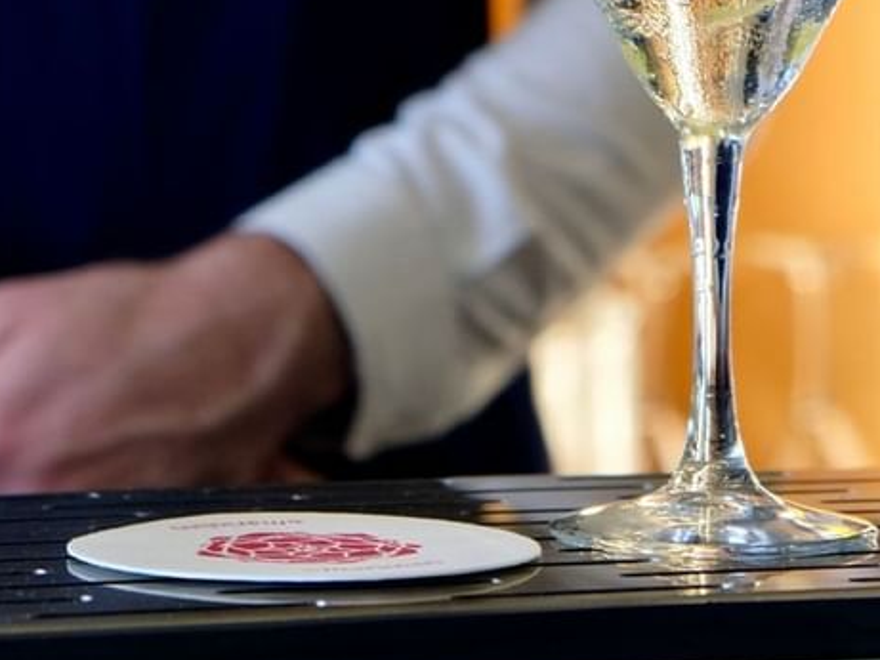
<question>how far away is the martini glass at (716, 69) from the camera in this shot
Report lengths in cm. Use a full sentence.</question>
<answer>The martini glass at (716, 69) sits 113 cm from the camera.</answer>
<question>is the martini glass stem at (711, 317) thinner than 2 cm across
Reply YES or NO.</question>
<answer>YES</answer>
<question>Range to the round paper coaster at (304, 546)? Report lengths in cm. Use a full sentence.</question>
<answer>Along the camera's viewing axis, the round paper coaster at (304, 546) is 105 cm out.</answer>
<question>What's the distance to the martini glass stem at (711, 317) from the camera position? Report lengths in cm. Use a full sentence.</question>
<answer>The estimated depth of the martini glass stem at (711, 317) from the camera is 110 cm.</answer>
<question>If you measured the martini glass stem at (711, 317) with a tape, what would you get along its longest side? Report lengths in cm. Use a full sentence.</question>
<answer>The estimated length of the martini glass stem at (711, 317) is 8 cm.</answer>
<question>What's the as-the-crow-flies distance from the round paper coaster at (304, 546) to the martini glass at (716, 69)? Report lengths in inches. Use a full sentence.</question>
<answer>As the crow flies, the round paper coaster at (304, 546) to the martini glass at (716, 69) is 6 in.</answer>
